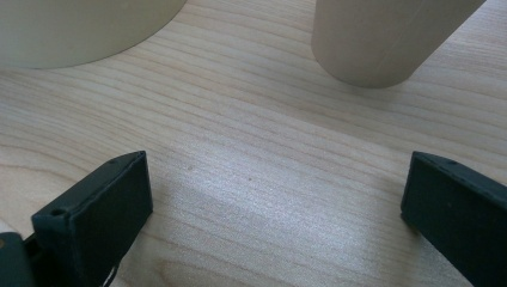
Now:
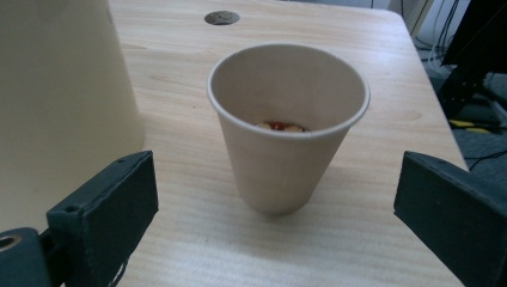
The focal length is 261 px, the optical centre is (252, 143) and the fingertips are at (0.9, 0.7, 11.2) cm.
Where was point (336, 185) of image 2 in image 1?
[452, 65]
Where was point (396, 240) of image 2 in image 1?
out of view
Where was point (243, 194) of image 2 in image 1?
[319, 59]
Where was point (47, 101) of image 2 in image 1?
out of view
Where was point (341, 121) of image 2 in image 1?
out of view
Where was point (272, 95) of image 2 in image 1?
out of view
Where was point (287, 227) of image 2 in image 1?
[377, 103]
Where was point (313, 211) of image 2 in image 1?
[416, 90]
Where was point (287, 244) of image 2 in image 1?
[376, 122]
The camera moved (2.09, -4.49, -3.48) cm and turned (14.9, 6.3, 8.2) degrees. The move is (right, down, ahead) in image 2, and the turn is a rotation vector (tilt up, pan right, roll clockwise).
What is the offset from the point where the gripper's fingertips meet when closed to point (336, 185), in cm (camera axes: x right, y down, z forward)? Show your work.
Match in image 1: (452, 65)
Lens distortion: small
With the camera's turn undone = (452, 65) rotated by (-14.9, -6.3, -8.2) degrees = (395, 115)
Disparity in y = 115 - 185 = -70 px
Pixels from centre = 115 - 143 = -28 px
Depth = (focal length × move down - pixels from centre × move ahead) / disparity = (261 × (-4.49) - (-28) × (-3.48)) / (-70) = (-1171.89 - 97.44) / (-70) = -1269.33 / (-70) = 18.1 cm
Right of the camera = (x - centre x) × depth / focal length = (336 - 252) × 18.1 / 261 = 5.8 cm
Down from the camera = (y - centre y) × depth / focal length = (185 - 143) × 18.1 / 261 = 2.9 cm
Offset = (right, down, depth) - fingertips = (5.8, 2.9, 18.1) - (0.9, 0.7, 11.2) = (4.9, 2.2, 6.9) cm
Between the fingers? no
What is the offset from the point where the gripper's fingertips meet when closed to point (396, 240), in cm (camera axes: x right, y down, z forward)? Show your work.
Match in image 1: out of view, so can't triangulate
Depth ≈ 15.3 cm
Right of the camera = (x - centre x) × depth / focal length = (396 - 252) × 15.3 / 261 = 8.4 cm
Down from the camera = (y - centre y) × depth / focal length = (240 - 143) × 15.3 / 261 = 5.7 cm
Offset = (right, down, depth) - fingertips = (8.4, 5.7, 15.3) - (0.9, 0.7, 11.2) = (7.5, 5.0, 4.1) cm
Between the fingers? no
